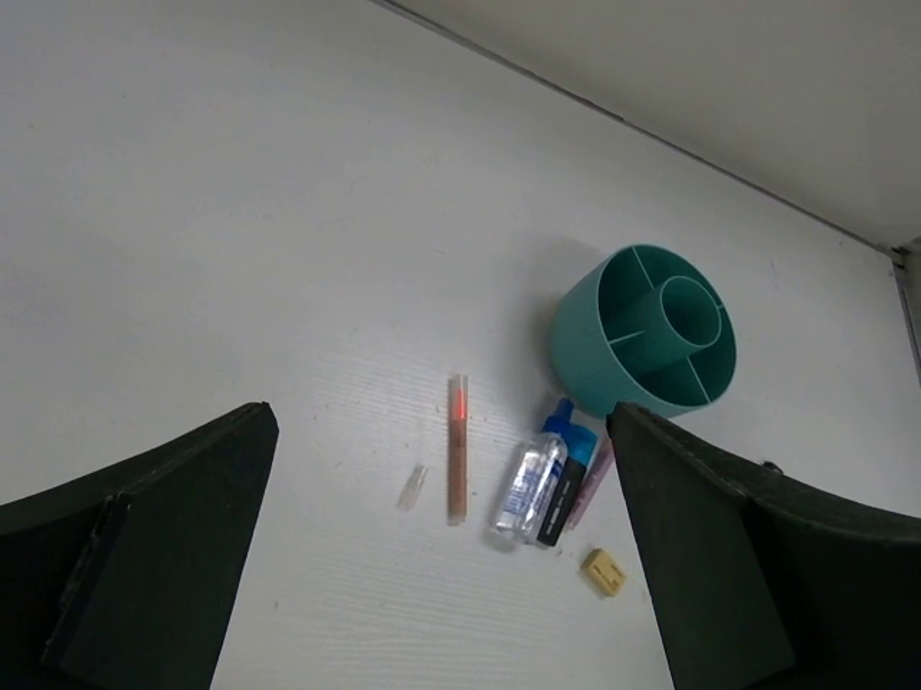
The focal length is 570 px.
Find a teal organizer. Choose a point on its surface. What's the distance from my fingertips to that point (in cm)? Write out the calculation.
Where the fingertips would meet: at (442, 414), depth ≈ 14.9 cm
Teal organizer: at (641, 334), depth ≈ 44.9 cm
Forward = object depth - fingertip depth = 44.9 - 14.9 = 30.0 cm
Right of the fingertips ≈ 14.6 cm
Down from the fingertips ≈ -3.1 cm
Distance = sqrt(forward^2 + right^2 + down^2) = sqrt(30.0^2 + 14.6^2 + (-3.1)^2) = 33.5 cm
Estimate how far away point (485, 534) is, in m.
0.435
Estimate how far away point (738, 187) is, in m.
0.741
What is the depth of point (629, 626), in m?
0.458
